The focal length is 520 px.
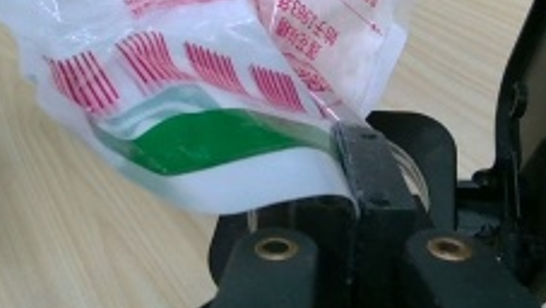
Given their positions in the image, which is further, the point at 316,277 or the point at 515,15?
the point at 515,15

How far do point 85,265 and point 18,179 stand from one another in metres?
0.086

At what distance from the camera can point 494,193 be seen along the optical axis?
0.151 metres

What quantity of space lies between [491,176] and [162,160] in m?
0.107

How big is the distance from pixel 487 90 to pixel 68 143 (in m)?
0.250

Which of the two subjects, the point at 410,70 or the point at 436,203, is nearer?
the point at 436,203

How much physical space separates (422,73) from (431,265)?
0.809ft

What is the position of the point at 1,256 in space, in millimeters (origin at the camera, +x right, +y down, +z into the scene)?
(-146, 55, 288)

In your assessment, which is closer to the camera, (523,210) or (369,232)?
(369,232)

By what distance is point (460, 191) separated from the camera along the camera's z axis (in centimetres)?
15.9

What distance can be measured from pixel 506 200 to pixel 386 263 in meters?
0.080

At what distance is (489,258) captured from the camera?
7.0 cm

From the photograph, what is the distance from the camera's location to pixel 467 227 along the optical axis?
0.499 feet

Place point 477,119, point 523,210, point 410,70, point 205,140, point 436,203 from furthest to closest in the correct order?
point 410,70 → point 477,119 → point 436,203 → point 523,210 → point 205,140

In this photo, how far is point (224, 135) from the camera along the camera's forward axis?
87mm

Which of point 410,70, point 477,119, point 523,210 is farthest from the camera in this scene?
point 410,70

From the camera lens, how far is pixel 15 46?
15.96 inches

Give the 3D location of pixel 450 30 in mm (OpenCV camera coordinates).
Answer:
(110, -76, 315)

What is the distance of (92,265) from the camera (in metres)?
0.271

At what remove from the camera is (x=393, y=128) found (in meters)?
0.178

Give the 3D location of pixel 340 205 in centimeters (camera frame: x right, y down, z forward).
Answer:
(1.1, 0.8, 8.2)

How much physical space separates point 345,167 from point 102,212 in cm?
22.6

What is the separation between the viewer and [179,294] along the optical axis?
0.250 m
